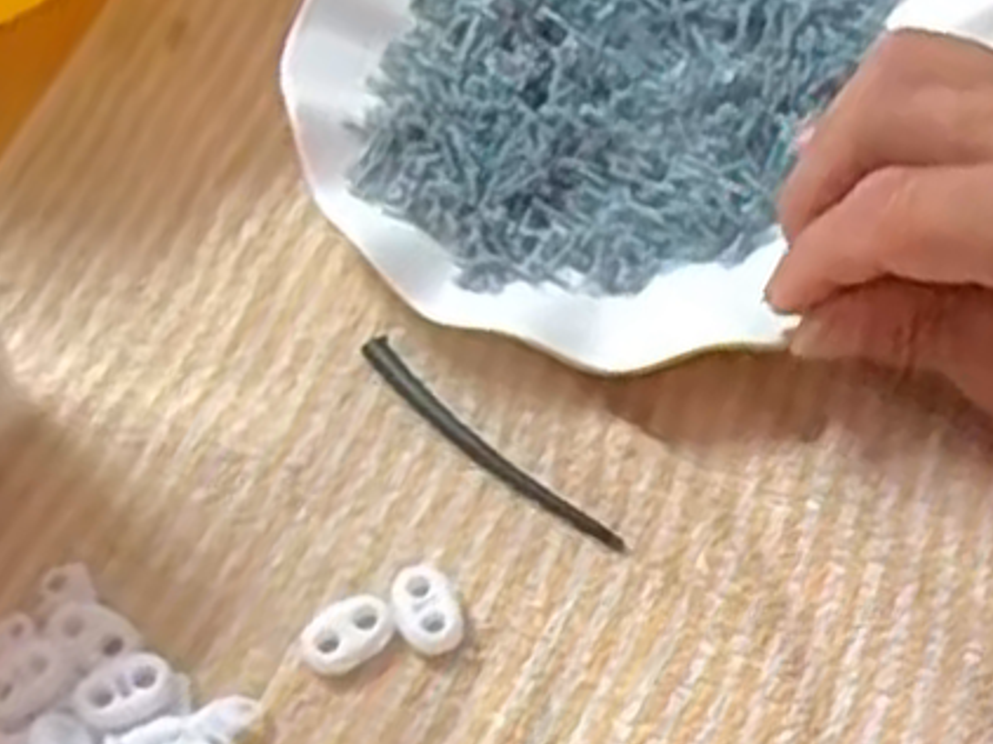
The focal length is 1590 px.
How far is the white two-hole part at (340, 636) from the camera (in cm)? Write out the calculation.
Edge pixels: (304, 663), (390, 607)
Real size: about 2.4 cm
Apparent size = sqrt((390 - 304)^2 + (663 - 607)^2) = 103 px
Depth = focal length * real size / apparent size = 1590 * 2.4 / 103 = 37.0 cm
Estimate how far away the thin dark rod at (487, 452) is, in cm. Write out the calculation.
Edge pixels: (364, 344), (614, 554)
Real size: about 8.1 cm
Apparent size = sqrt((614 - 364)^2 + (554 - 344)^2) = 326 px
Depth = focal length * real size / apparent size = 1590 * 8.1 / 326 = 39.5 cm
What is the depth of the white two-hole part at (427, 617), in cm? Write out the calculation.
Edge pixels: (428, 564), (428, 659)
Real size: about 2.3 cm
Apparent size = 659 - 564 = 95 px
Depth = focal length * real size / apparent size = 1590 * 2.3 / 95 = 38.5 cm
